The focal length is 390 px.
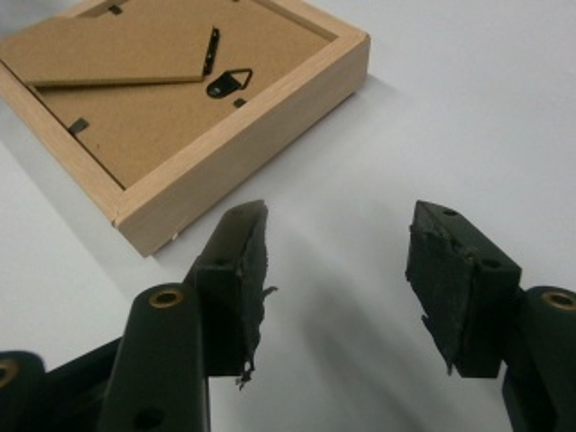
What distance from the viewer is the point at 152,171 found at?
0.124 meters

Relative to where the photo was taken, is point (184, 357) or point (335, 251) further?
point (335, 251)

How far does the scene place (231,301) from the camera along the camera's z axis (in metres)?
0.071

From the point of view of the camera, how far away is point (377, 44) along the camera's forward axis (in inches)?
7.73

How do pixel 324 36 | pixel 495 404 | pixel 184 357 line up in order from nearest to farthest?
pixel 184 357 < pixel 495 404 < pixel 324 36

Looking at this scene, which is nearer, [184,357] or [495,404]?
[184,357]

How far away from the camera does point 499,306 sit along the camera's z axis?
67 millimetres

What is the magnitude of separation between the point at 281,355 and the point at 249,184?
0.067 metres

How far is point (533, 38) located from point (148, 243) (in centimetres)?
20.4

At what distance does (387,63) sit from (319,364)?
143 millimetres

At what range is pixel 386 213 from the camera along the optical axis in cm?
14.5

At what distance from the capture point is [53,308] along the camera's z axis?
136 millimetres

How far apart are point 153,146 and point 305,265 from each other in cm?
6.6

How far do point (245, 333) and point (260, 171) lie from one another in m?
0.095

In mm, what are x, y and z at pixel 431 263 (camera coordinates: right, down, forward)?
(31, 10, 84)

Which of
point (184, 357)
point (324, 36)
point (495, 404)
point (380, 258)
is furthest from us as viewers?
point (324, 36)

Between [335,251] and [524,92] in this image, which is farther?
[524,92]

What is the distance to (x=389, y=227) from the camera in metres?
0.142

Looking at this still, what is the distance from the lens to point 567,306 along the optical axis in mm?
63

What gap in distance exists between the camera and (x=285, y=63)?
5.97 inches

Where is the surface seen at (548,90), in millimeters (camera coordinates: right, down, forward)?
(117, -56, 171)

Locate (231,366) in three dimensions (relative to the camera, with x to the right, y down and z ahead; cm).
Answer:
(-1.0, 2.8, 7.3)

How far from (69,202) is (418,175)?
0.139 m
